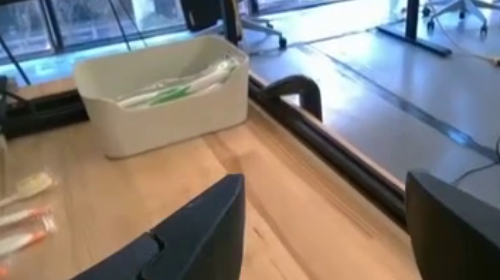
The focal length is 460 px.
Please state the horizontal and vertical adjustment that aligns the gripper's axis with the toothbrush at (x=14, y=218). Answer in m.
Go 0.267 m left and 0.187 m down.
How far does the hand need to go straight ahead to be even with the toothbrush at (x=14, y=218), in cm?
26.3 cm ahead.
